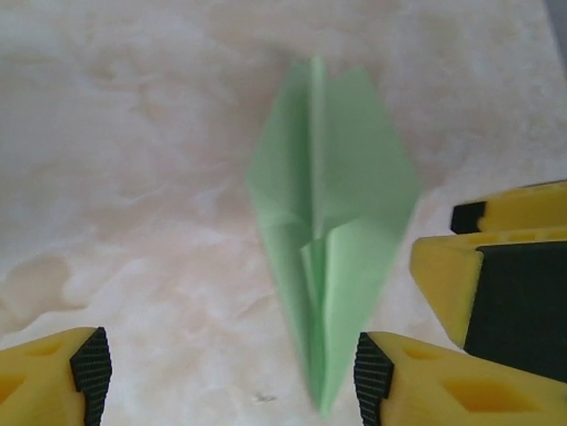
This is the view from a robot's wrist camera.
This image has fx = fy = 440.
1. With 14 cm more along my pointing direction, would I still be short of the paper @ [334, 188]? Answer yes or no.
yes
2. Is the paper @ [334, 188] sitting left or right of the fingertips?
right
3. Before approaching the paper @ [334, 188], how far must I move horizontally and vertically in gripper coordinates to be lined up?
6.5 cm to the right, then 4.9 cm down
